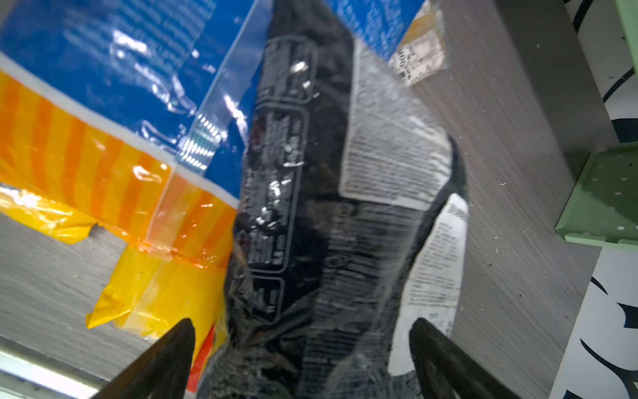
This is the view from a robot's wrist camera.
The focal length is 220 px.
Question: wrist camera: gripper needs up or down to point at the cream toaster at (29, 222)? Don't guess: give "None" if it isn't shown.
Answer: None

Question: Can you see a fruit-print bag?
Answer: no

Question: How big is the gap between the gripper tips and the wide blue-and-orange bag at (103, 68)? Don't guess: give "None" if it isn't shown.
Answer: about 12.1 cm

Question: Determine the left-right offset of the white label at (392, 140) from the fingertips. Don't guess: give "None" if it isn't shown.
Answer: 4.0 cm right

